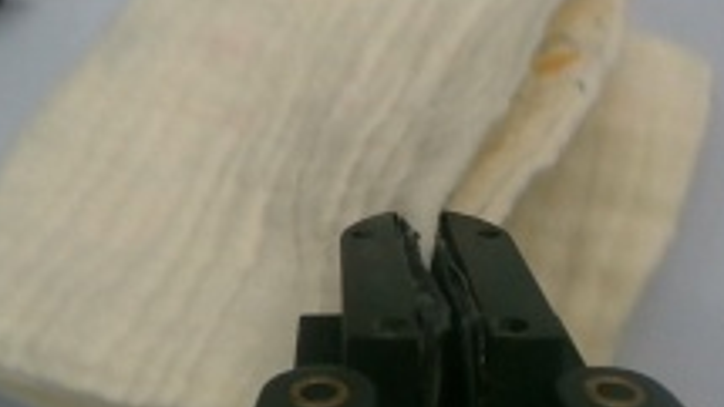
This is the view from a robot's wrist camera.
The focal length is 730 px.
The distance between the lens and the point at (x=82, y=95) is 20.7 centimeters.
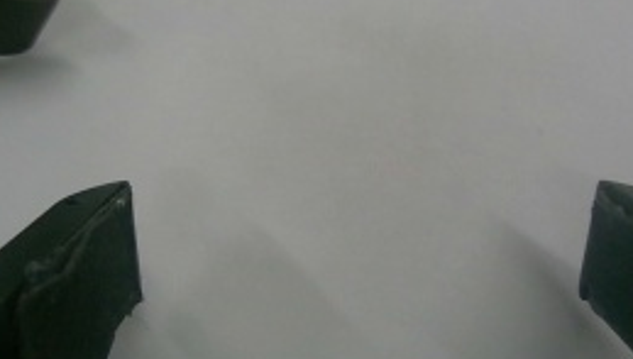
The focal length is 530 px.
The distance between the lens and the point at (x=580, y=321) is 11.1 centimeters.
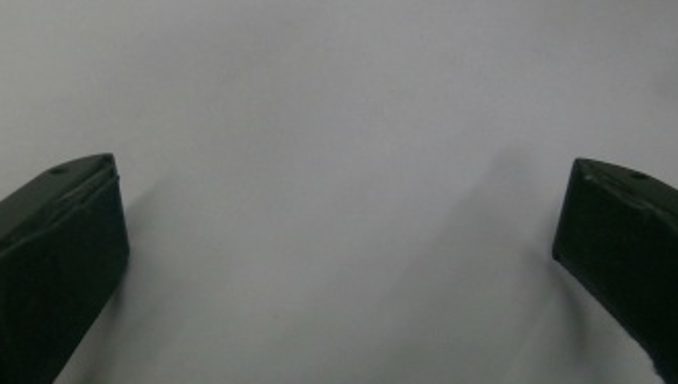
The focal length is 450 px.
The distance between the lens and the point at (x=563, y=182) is 10.9 centimeters.
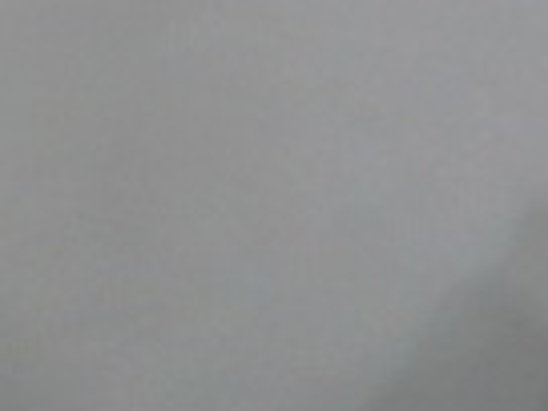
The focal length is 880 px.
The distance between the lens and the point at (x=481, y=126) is 10.7 centimeters.
